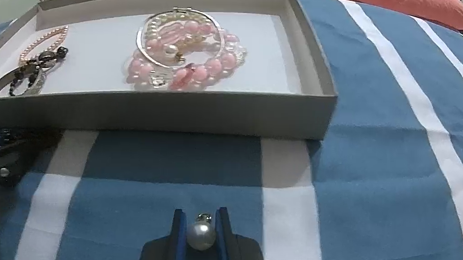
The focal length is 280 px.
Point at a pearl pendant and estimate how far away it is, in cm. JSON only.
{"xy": [200, 236], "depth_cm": 11.7}
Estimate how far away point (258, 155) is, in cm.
15.2
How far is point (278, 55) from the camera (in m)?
0.212
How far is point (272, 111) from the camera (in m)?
0.139
